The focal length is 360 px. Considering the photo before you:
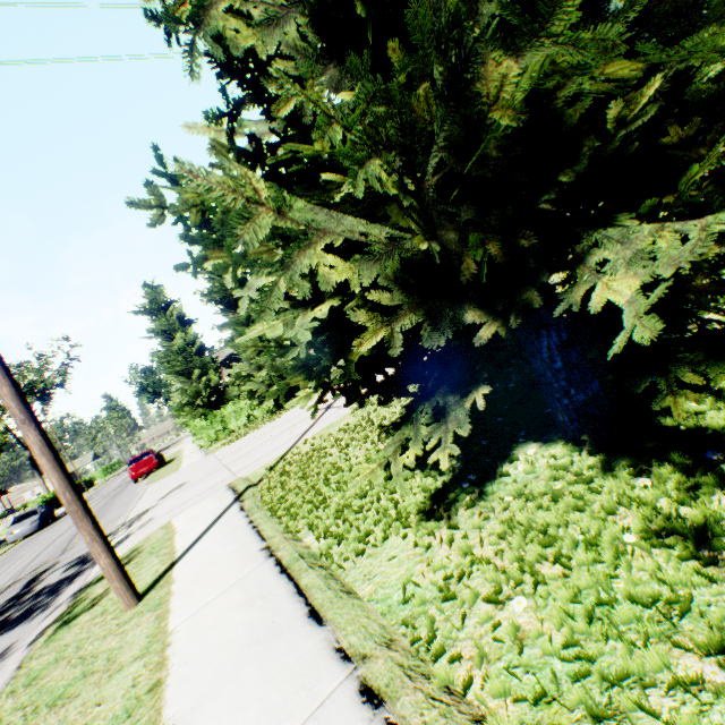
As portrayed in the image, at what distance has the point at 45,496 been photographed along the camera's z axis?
39469mm

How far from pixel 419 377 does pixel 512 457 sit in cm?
125

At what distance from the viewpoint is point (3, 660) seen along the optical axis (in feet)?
17.2

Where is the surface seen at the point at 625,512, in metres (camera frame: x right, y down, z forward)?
(1.74, 0.99, 2.39)

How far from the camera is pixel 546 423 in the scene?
4.02m

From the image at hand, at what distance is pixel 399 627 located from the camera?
2420 mm

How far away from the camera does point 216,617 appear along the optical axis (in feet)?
11.2

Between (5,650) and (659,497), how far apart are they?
889cm

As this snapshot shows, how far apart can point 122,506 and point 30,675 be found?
1306 centimetres

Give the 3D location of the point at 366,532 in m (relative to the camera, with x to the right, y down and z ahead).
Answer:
(0.04, 1.72, 3.67)

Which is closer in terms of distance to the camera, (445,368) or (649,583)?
(649,583)

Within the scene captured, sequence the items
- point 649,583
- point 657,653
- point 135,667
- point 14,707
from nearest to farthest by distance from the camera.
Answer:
point 657,653 → point 649,583 → point 135,667 → point 14,707

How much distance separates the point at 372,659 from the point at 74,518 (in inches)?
169

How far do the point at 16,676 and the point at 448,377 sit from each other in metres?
6.18

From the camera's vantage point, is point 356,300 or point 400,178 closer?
point 400,178

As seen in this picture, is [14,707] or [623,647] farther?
[14,707]

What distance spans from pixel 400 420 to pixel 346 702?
16.8 ft

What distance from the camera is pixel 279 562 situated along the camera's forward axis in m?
3.86

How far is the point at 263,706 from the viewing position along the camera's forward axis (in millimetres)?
2221

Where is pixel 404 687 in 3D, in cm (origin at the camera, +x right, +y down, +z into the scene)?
(22, 170, 189)

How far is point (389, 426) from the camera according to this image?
7.22 meters

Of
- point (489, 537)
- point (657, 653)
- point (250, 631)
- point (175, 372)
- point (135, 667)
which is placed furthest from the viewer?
point (175, 372)

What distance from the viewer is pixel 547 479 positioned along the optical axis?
3.12m
